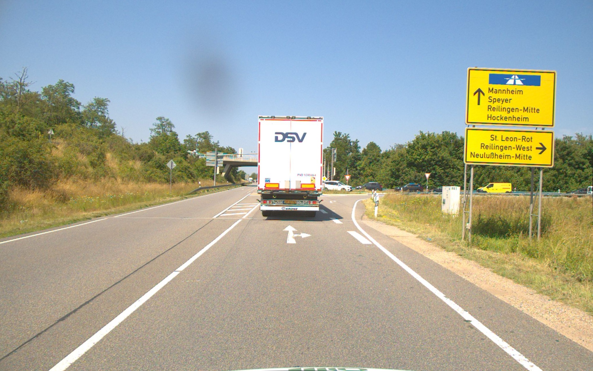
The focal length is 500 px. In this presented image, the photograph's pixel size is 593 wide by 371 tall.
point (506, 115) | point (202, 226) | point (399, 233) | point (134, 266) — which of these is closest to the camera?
point (134, 266)

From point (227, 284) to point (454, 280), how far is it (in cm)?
361

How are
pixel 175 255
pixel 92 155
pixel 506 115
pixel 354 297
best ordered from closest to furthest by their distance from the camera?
pixel 354 297, pixel 175 255, pixel 506 115, pixel 92 155

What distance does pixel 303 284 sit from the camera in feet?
24.8

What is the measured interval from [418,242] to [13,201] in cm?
1814

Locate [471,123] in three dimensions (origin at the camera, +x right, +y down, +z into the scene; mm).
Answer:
(4410, -1463, 12921)

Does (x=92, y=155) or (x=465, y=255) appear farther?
(x=92, y=155)

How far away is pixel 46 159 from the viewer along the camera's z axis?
89.8ft

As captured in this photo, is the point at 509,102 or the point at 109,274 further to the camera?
the point at 509,102

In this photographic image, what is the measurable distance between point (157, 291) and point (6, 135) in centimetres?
2508

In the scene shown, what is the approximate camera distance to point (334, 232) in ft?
50.2

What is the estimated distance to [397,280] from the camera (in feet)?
25.9

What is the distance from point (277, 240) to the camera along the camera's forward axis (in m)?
13.4

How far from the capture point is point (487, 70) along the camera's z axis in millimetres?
12871

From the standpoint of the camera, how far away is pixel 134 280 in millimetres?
7634

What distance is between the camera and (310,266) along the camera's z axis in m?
9.07

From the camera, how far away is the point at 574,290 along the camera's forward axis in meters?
7.55

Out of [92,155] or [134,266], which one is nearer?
[134,266]

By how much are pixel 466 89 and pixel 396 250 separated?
630 cm

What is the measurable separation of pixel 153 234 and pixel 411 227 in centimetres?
853

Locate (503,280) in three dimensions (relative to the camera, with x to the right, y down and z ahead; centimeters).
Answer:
(344, 159, 850)

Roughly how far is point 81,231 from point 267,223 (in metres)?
6.62

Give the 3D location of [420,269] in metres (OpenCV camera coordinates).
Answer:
(2.11, 1.48, 8.85)
